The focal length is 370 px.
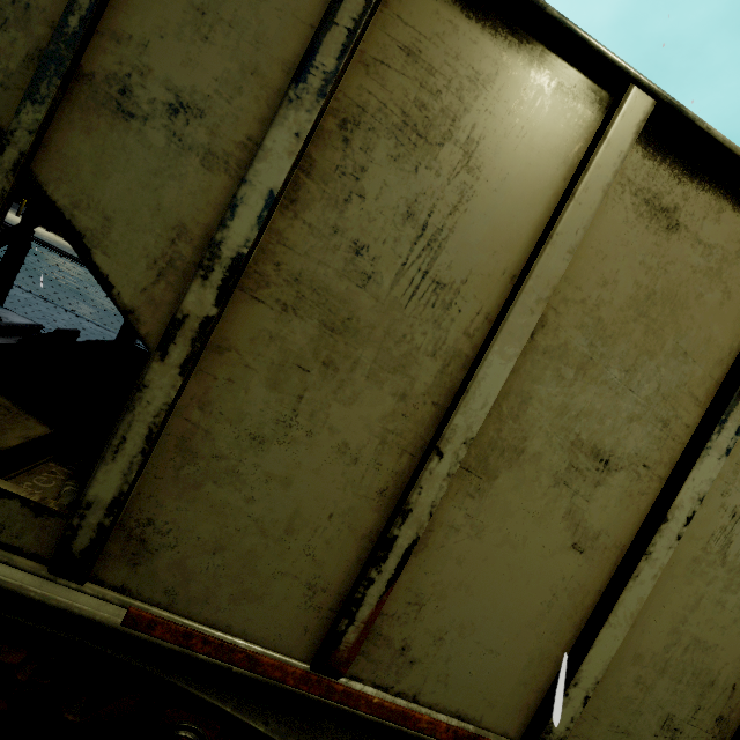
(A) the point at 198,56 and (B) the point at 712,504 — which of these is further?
(B) the point at 712,504

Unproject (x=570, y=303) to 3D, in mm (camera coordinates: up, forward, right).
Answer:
(296, 1645, 892)

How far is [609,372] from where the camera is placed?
1.70 meters

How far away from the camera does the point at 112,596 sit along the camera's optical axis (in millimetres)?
1526

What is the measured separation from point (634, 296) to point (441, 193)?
1.00m

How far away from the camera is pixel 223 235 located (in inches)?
54.1

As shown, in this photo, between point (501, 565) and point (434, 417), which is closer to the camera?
point (434, 417)

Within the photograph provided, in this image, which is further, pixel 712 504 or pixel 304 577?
pixel 712 504

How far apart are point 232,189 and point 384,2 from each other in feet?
3.04

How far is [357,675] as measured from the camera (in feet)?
5.60

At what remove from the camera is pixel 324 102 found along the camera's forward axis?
1.38m

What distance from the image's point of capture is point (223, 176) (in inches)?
56.2

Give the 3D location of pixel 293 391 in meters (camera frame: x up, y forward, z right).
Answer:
(-0.09, 1.54, -0.32)

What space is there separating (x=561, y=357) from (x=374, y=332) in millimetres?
857

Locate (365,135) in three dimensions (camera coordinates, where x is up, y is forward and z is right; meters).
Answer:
(0.93, 1.47, -0.02)

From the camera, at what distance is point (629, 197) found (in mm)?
1626

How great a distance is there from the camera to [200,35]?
137cm

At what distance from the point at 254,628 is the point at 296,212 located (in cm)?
178

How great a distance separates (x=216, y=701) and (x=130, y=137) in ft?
8.16

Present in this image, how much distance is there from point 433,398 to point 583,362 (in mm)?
714

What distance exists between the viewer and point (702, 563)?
1867mm
